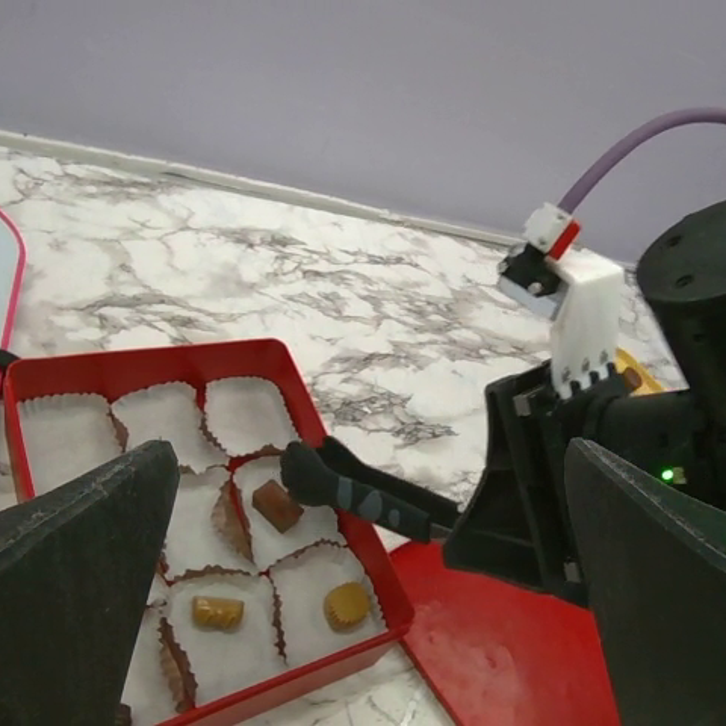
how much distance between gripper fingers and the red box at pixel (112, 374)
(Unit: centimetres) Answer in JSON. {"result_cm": 38.3}
